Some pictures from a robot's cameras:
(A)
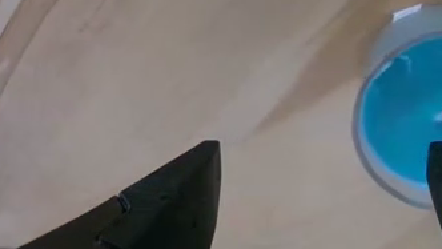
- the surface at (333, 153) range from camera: 16.5 cm
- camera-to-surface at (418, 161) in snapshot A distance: 11.6 cm
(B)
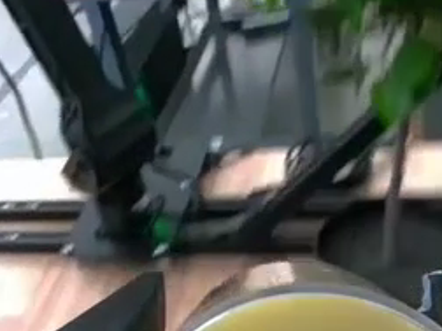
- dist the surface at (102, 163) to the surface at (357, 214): 24.2 cm
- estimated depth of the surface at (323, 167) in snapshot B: 51.3 cm
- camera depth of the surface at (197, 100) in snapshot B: 235.8 cm
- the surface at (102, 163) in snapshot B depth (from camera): 54.8 cm
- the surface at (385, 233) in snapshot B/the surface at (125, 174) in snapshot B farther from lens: The surface at (125, 174) in snapshot B
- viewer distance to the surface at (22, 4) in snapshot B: 48.9 cm
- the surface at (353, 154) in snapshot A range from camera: 16.2 cm
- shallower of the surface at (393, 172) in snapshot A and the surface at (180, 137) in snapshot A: The surface at (393, 172) in snapshot A
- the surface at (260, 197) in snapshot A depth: 18.5 cm
